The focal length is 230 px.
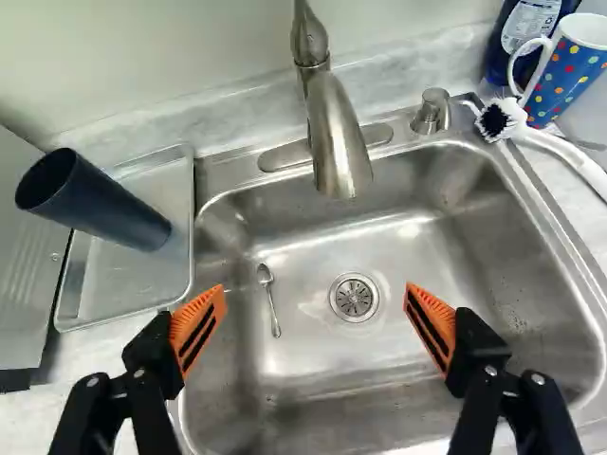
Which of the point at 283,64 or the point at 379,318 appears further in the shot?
the point at 379,318

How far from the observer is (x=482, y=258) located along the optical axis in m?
0.45

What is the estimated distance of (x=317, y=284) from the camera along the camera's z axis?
1.793ft

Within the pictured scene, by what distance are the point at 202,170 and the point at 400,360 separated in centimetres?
55.8

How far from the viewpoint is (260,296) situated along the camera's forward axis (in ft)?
1.78

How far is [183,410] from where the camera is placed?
296 millimetres

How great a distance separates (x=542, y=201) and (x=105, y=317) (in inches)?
27.61

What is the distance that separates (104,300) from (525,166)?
28.45 inches

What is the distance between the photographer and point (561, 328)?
1.043 feet

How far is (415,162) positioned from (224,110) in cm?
37.4

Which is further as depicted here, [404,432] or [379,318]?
[379,318]

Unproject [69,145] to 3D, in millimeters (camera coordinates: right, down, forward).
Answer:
(-461, -174, 416)

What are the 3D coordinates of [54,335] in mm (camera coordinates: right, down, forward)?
(-429, 164, 362)

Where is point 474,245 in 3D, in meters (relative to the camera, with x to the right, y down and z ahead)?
(0.336, 0.017, 0.465)

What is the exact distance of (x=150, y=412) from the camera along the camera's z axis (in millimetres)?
87

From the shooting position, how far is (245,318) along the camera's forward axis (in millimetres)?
507

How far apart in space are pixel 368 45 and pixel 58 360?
730 millimetres

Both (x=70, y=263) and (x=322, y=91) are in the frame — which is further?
(x=70, y=263)

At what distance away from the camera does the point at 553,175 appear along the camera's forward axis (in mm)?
350

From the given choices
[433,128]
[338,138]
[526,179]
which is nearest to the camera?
[338,138]

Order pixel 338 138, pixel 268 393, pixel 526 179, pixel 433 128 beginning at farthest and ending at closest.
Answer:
pixel 268 393 > pixel 433 128 > pixel 526 179 > pixel 338 138

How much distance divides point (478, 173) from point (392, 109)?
20.5 centimetres

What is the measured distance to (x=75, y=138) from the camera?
1.352 feet
